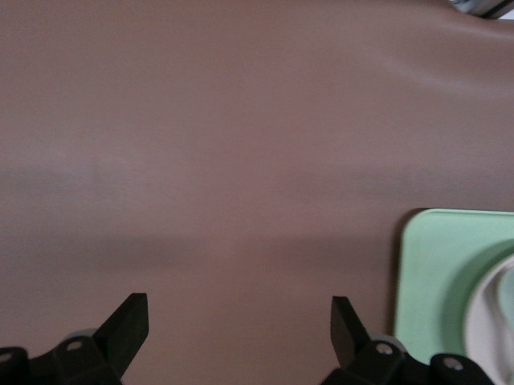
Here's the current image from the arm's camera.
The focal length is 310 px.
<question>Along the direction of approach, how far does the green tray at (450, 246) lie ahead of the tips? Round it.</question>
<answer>0.19 meters more.</answer>
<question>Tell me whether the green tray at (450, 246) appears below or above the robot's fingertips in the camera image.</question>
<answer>In the camera image, the green tray at (450, 246) is above the robot's fingertips.</answer>
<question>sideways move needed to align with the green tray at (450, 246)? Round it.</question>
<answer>Something like 0.23 meters to the right.</answer>
